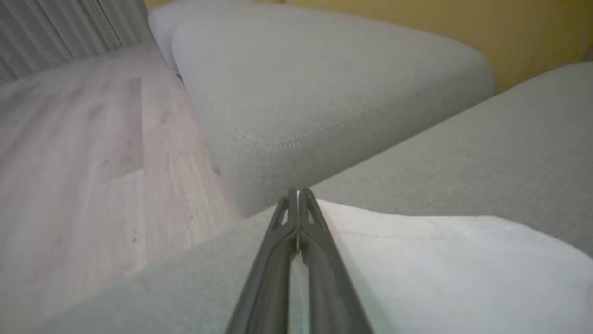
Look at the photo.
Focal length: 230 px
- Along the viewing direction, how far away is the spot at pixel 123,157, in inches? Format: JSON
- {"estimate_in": 36.3}
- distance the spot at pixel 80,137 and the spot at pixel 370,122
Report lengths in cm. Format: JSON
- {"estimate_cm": 140.5}
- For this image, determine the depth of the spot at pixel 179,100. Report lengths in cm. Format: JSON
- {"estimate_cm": 124.6}
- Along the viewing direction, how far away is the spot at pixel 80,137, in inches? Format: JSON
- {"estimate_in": 42.7}
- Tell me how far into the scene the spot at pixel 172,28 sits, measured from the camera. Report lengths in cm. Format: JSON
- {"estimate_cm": 107.7}
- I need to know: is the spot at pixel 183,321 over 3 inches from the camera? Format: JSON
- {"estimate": true}
